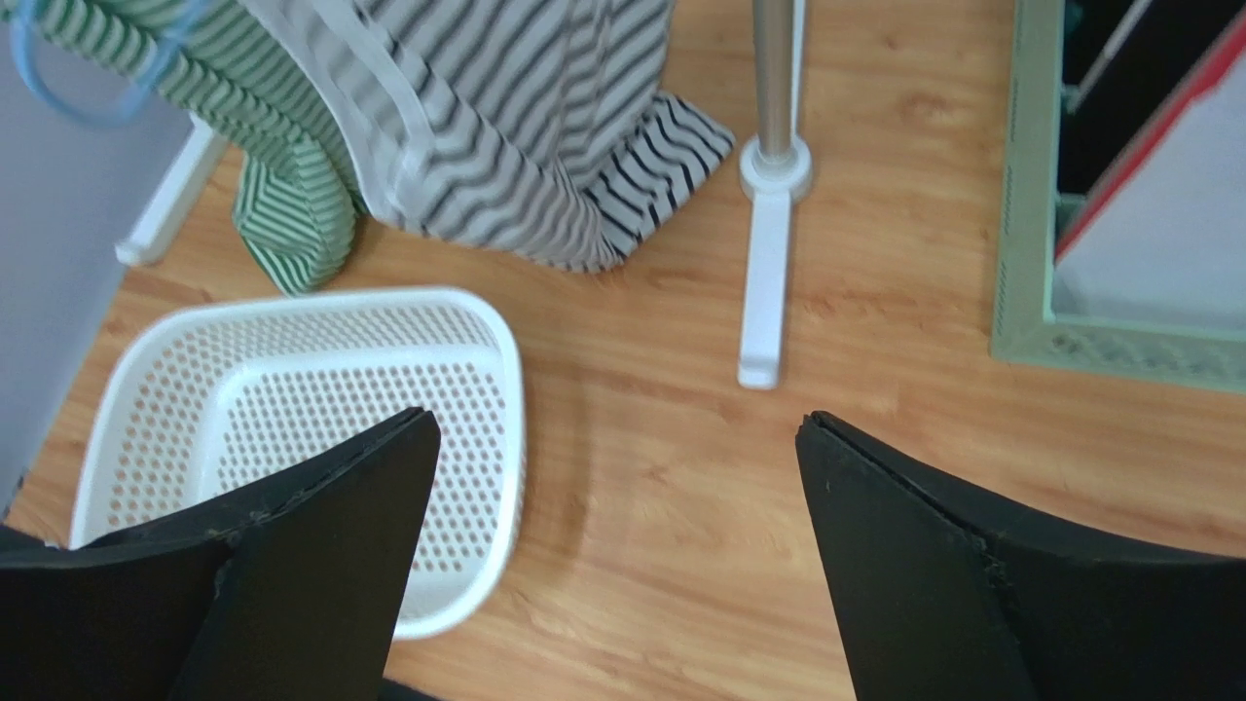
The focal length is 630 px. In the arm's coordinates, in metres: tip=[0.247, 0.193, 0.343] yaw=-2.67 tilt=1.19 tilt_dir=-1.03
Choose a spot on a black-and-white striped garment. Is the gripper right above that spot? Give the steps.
Black-and-white striped garment: at (469, 134)
Spot straight below the gripper: (705, 506)
Error right in the picture ≈ -0.081 m
Error up in the picture ≈ 0.149 m
Picture right, in the arm's axes = (cos(yaw), sin(yaw)) = (cos(-2.67), sin(-2.67)) = (-0.891, -0.454)
Picture up, in the arm's axes = (-sin(yaw), cos(yaw)) = (0.454, -0.891)
Move = error right · picture right + error up · picture up = -0.081 · (-0.891, -0.454) + 0.149 · (0.454, -0.891) = (0.140, -0.096) m
Goal = tip + move = (0.247, 0.193) + (0.140, -0.096) = (0.387, 0.097) m
Distance to move = √(0.140² + (-0.096)²) = 0.170 m
Lined up (within 0.02 m)? 0.170 ≥ 0.02, so no
